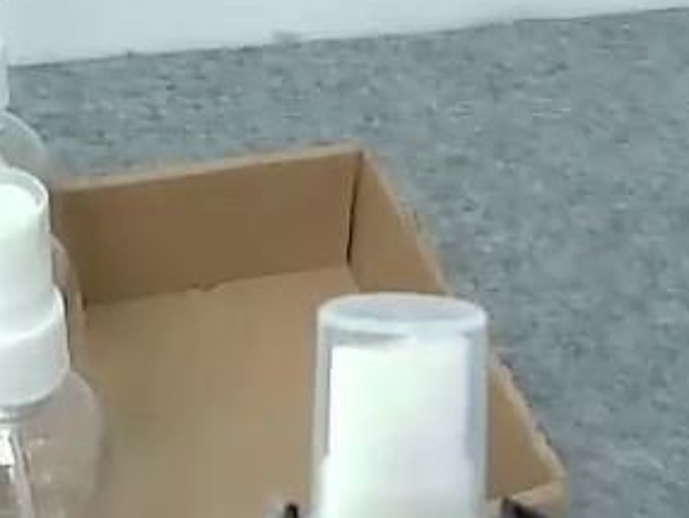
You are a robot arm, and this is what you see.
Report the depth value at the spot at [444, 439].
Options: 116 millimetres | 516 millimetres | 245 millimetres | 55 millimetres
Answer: 116 millimetres
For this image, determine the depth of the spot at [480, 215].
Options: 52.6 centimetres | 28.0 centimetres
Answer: 52.6 centimetres
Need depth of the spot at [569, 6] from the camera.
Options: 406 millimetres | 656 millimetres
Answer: 656 millimetres
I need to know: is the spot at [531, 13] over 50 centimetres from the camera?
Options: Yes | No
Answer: Yes
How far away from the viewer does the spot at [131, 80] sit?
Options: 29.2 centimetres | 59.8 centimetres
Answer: 59.8 centimetres
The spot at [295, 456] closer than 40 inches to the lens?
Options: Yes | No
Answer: Yes
